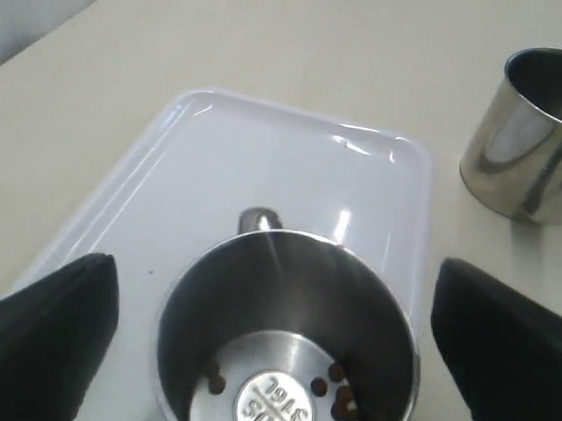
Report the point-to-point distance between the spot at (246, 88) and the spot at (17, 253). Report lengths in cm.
20.0 cm

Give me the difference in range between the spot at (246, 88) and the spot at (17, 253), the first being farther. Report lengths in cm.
11.5 cm

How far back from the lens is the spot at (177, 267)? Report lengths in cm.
23.4 cm

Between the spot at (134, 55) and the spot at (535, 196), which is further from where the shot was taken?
the spot at (134, 55)

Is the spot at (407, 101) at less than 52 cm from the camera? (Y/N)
Y

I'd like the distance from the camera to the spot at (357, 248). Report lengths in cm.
24.9 cm

